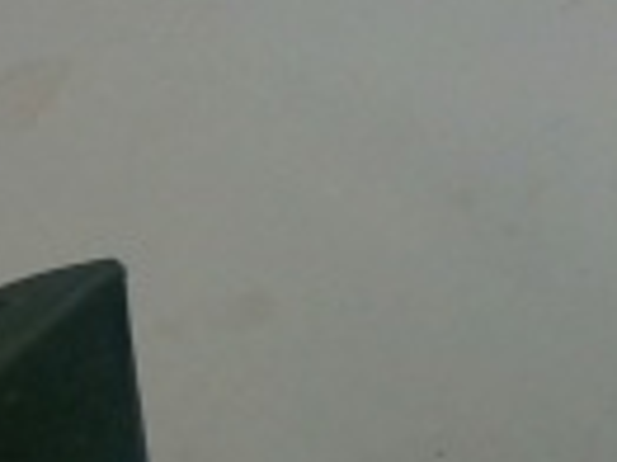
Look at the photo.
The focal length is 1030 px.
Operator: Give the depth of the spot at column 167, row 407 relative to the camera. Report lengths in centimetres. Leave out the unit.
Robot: 20.5
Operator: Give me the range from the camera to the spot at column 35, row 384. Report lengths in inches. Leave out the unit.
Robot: 3.2
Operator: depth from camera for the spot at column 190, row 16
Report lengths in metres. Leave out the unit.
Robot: 0.266
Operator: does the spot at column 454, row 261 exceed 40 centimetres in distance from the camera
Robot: No.
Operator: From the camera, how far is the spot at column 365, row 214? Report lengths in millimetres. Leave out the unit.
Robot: 221
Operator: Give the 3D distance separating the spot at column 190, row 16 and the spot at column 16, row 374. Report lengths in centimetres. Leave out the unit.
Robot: 19.7
